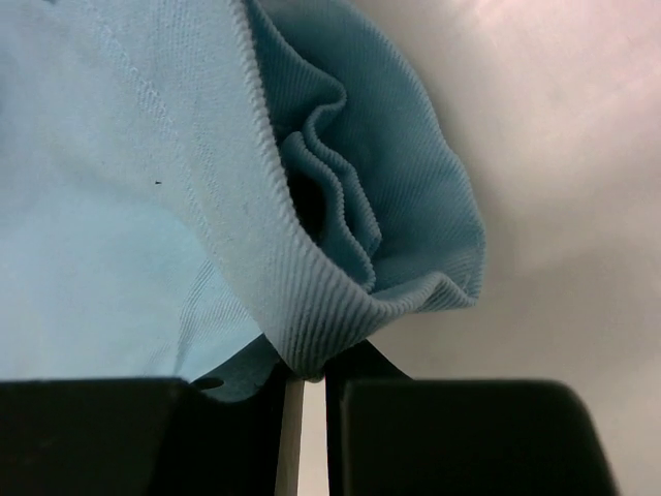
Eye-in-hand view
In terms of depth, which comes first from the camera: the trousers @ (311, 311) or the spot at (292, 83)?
trousers @ (311, 311)

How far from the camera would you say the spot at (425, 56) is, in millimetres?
115

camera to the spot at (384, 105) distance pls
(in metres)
0.124

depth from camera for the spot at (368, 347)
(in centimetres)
9.5

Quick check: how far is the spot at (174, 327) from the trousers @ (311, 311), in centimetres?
11.6

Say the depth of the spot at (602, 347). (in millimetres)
120

